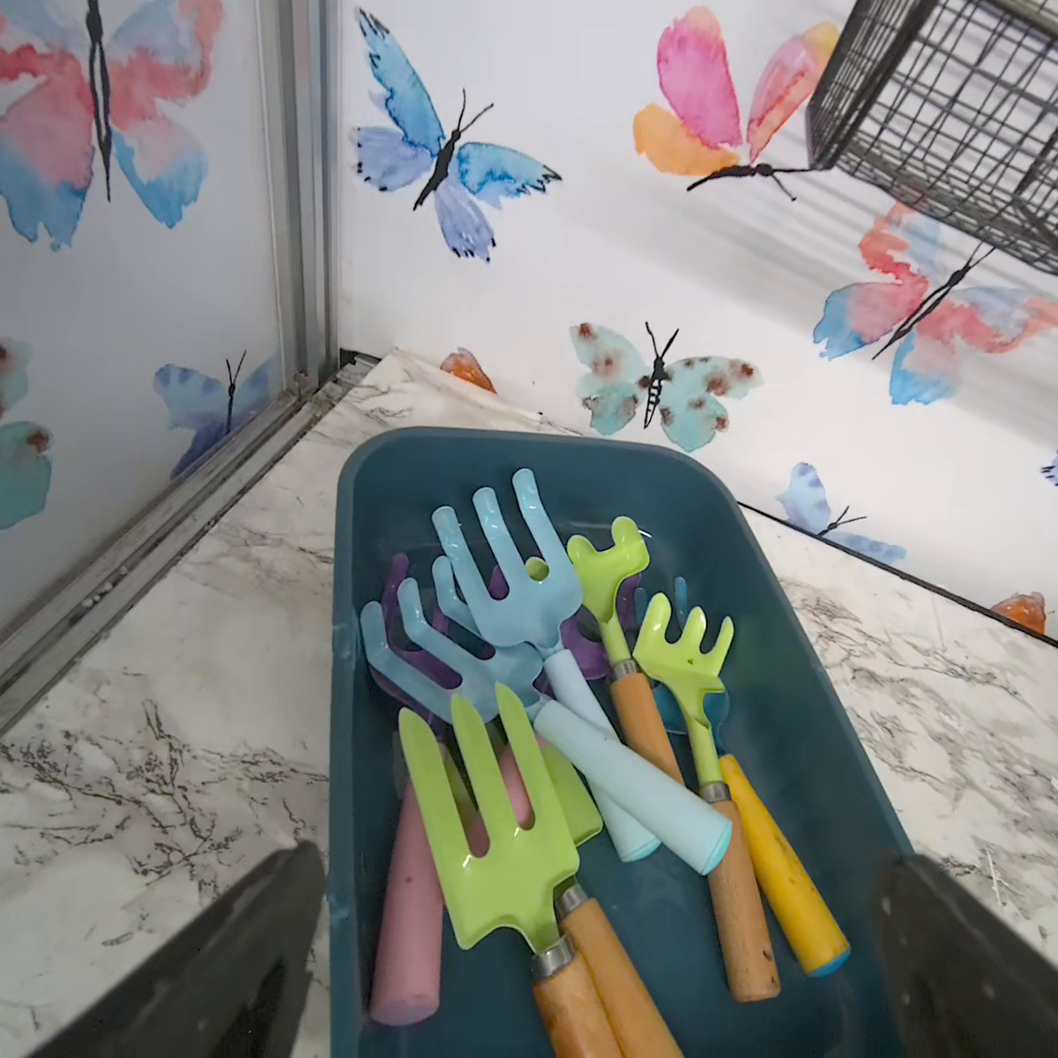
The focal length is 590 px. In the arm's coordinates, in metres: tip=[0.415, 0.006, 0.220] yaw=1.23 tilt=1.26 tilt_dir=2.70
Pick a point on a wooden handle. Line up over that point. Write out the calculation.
Wooden handle: pixel (613, 974)
Going straight down, the gripper lands at: (430, 1043)
Error right in the picture ≈ 0.068 m
Error up in the picture ≈ 0.021 m
Picture right, in the arm's axes = (cos(yaw), sin(yaw)) = (cos(1.23), sin(1.23)) = (0.334, 0.942)
Picture up, in the arm's axes = (-sin(yaw), cos(yaw)) = (-0.942, 0.334)
Move = error right × picture right + error up × picture up = 0.068 × (0.334, 0.942) + 0.021 × (-0.942, 0.334) = (0.003, 0.071) m
New position = tip + move = (0.415, 0.006) + (0.003, 0.071) = (0.418, 0.077) m
Distance to move = √(0.003² + 0.071²) = 0.071 m
Lined up already (within 0.02 m)? 0.071 ≥ 0.02, so no
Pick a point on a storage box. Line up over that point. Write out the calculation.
Storage box: pixel (793, 733)
Going straight down, the gripper lands at: (430, 1043)
Error right in the picture ≈ 0.172 m
Error up in the picture ≈ 0.130 m
Picture right, in the arm's axes = (cos(yaw), sin(yaw)) = (cos(1.23), sin(1.23)) = (0.334, 0.942)
Picture up, in the arm's axes = (-sin(yaw), cos(yaw)) = (-0.942, 0.334)
Move = error right × picture right + error up × picture up = 0.172 × (0.334, 0.942) + 0.130 × (-0.942, 0.334) = (-0.065, 0.205) m
New position = tip + move = (0.415, 0.006) + (-0.065, 0.205) = (0.350, 0.211) m
Distance to move = √((-0.065)² + 0.205²) = 0.215 m
Lined up already (within 0.02 m)? 0.215 ≥ 0.02, so no
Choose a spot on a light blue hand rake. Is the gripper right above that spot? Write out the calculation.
Light blue hand rake: pixel (517, 587)
Going straight down, the gripper lands at: (430, 1043)
Error right in the picture ≈ 0.011 m
Error up in the picture ≈ 0.197 m
Picture right, in the arm's axes = (cos(yaw), sin(yaw)) = (cos(1.23), sin(1.23)) = (0.334, 0.942)
Picture up, in the arm's axes = (-sin(yaw), cos(yaw)) = (-0.942, 0.334)
Move = error right × picture right + error up × picture up = 0.011 × (0.334, 0.942) + 0.197 × (-0.942, 0.334) = (-0.182, 0.076) m
New position = tip + move = (0.415, 0.006) + (-0.182, 0.076) = (0.233, 0.082) m
Distance to move = √((-0.182)² + 0.076²) = 0.197 m
Lined up (within 0.02 m)? 0.197 ≥ 0.02, so no
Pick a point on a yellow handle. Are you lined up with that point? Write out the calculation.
Yellow handle: pixel (784, 875)
Going straight down, the gripper lands at: (430, 1043)
Error right in the picture ≈ 0.157 m
Error up in the picture ≈ 0.063 m
Picture right, in the arm's axes = (cos(yaw), sin(yaw)) = (cos(1.23), sin(1.23)) = (0.334, 0.942)
Picture up, in the arm's axes = (-sin(yaw), cos(yaw)) = (-0.942, 0.334)
Move = error right × picture right + error up × picture up = 0.157 × (0.334, 0.942) + 0.063 × (-0.942, 0.334) = (-0.007, 0.169) m
New position = tip + move = (0.415, 0.006) + (-0.007, 0.169) = (0.408, 0.175) m
Distance to move = √((-0.007)² + 0.169²) = 0.169 m
Lined up (within 0.02 m)? 0.169 ≥ 0.02, so no
